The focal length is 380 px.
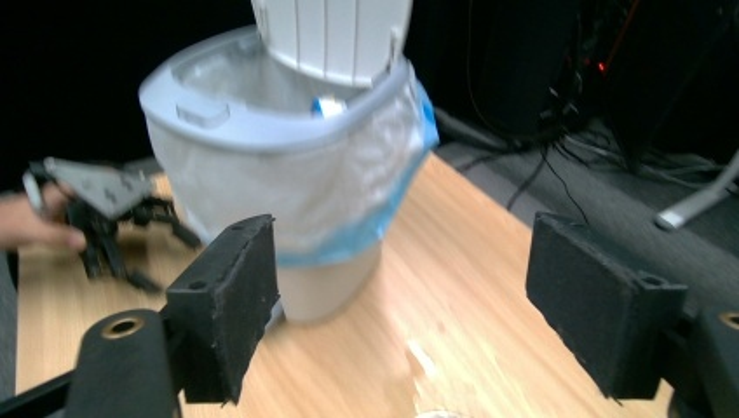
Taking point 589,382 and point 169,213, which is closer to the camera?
point 589,382

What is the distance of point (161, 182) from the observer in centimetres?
58.0

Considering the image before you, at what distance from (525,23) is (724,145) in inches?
43.50

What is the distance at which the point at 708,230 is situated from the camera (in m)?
1.468

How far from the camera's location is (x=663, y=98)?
1.419 meters

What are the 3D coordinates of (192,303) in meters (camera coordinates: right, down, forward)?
(-0.030, 0.016, 0.064)

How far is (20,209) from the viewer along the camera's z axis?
0.377 m

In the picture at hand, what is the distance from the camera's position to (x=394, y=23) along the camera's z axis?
0.305 m

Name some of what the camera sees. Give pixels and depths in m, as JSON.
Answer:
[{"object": "bin", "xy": [288, 138], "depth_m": 0.242}]

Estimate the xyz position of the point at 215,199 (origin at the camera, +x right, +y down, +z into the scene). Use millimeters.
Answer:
(-112, -8, 277)

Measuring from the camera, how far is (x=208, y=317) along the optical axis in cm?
6.4

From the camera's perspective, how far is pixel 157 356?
0.176 feet

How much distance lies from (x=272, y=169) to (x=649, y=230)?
1677 millimetres

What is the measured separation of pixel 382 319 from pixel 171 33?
4.150 feet

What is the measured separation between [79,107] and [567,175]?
192.7cm

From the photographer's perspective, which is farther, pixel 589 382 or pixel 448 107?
pixel 448 107

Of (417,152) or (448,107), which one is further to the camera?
(448,107)

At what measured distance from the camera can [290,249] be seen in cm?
29.9
